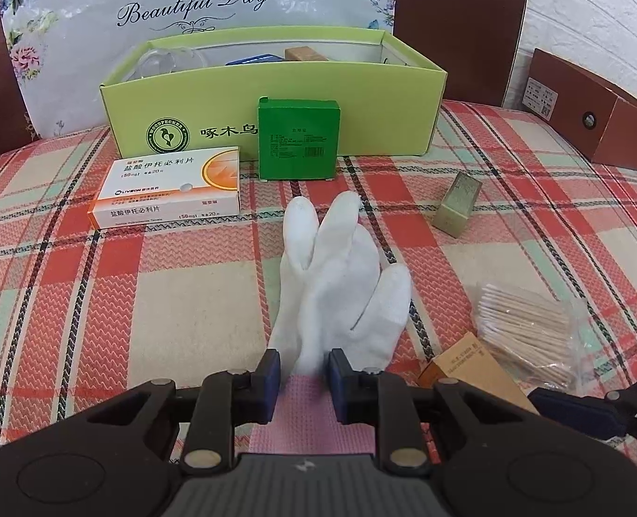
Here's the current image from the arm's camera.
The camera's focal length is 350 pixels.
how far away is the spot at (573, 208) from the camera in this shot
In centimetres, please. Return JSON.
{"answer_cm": 29.4}
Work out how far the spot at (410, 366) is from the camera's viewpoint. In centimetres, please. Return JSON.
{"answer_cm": 16.8}
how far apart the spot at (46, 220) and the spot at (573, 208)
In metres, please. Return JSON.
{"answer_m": 0.503}
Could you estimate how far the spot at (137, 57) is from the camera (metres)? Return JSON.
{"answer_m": 0.268}
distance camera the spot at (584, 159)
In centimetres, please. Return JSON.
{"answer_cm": 36.7}
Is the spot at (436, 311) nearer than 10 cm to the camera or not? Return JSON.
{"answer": false}
